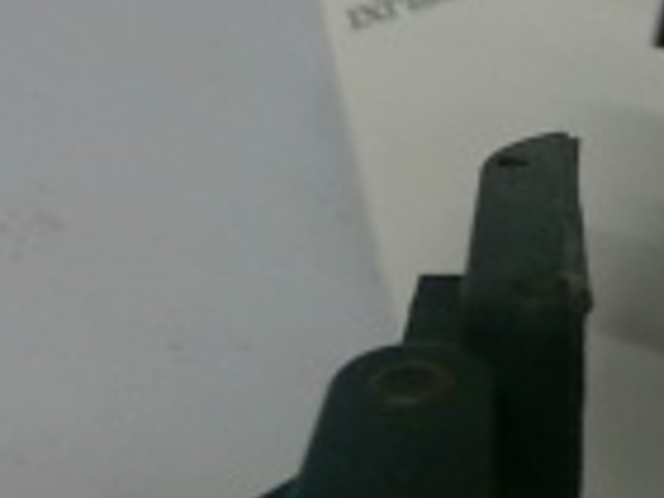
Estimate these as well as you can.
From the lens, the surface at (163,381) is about 0.163 m away.
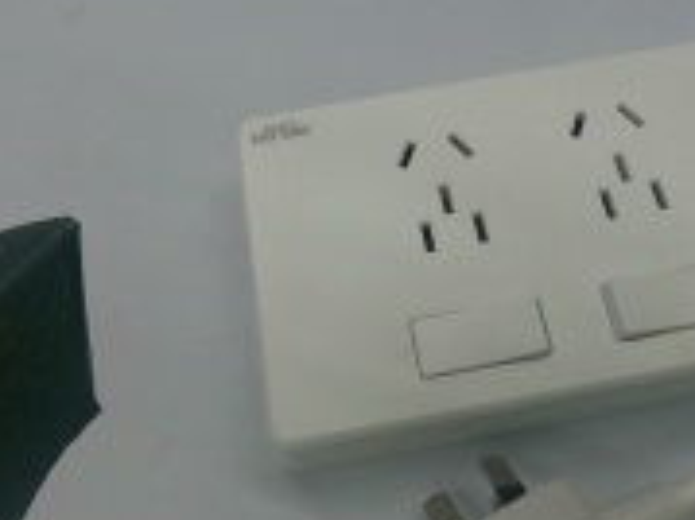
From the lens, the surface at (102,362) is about 0.219 m away.
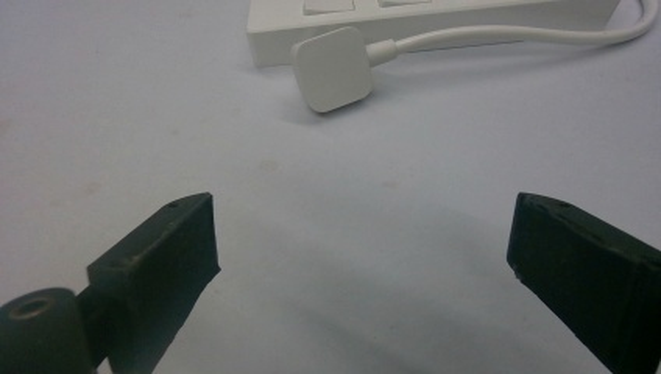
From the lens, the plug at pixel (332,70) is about 0.169 m away.
